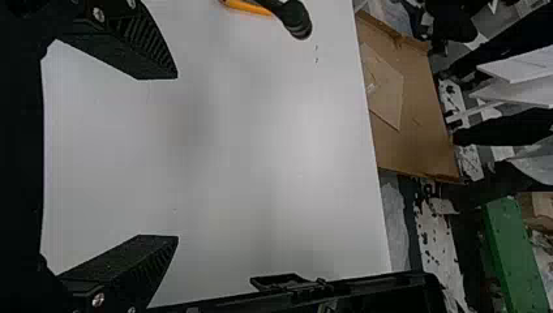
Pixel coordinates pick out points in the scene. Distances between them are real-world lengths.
- line length the spot at (376, 253) to the spot at (3, 94): 0.525 m
- camera range to the spot at (540, 283): 2.006 m
- more distant: the spot at (484, 235) or the spot at (142, 161): the spot at (484, 235)
- the spot at (359, 136) depth (from camera): 0.587 m
- farther-by the spot at (376, 253) vs the spot at (3, 94): 0.420 m
